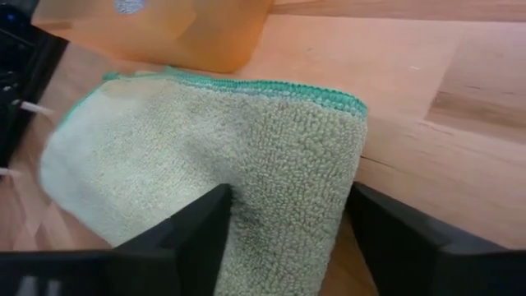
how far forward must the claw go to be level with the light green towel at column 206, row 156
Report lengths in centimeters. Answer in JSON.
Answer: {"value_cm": 1.6}
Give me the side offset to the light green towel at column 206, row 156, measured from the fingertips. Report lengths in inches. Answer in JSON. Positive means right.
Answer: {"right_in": -1.5}
